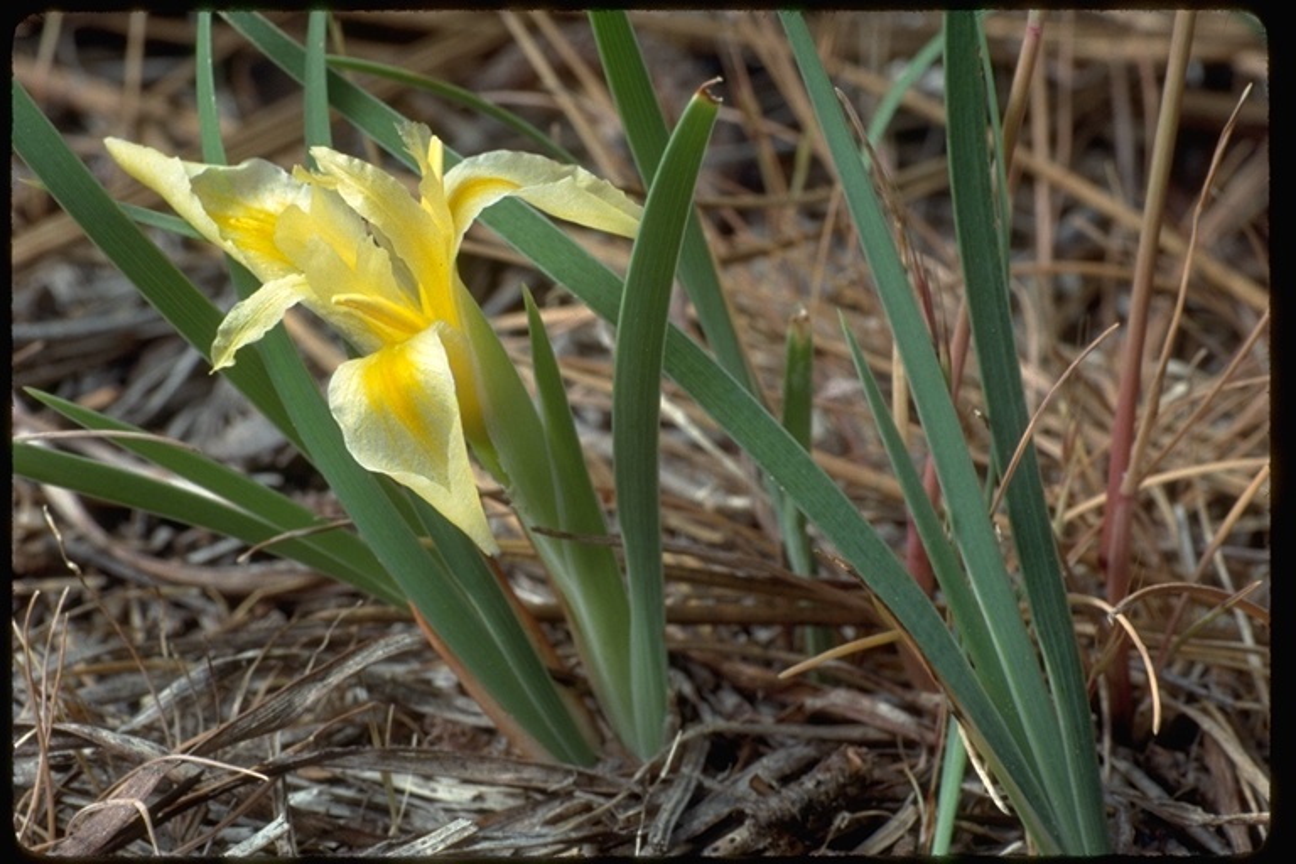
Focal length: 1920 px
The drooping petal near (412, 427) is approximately 1.9 centimeters in width.
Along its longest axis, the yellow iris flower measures 9.4 centimeters.
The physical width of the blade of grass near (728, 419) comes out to 0.8 centimeters.
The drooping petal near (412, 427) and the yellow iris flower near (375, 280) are 3.1 centimeters apart.
